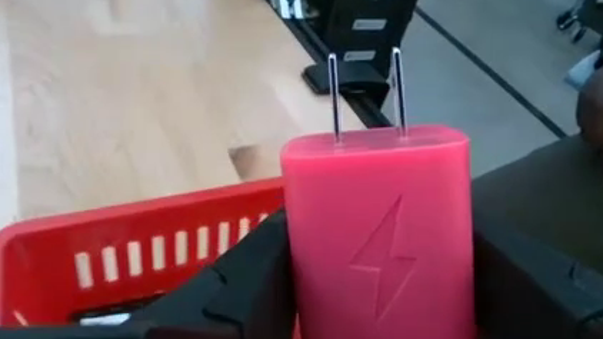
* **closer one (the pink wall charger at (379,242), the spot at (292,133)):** The pink wall charger at (379,242)
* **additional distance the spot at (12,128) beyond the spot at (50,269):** 9.6 centimetres
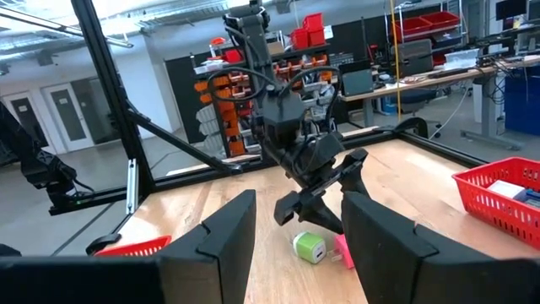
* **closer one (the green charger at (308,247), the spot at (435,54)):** The green charger at (308,247)
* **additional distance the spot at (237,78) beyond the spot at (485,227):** 217.3 centimetres
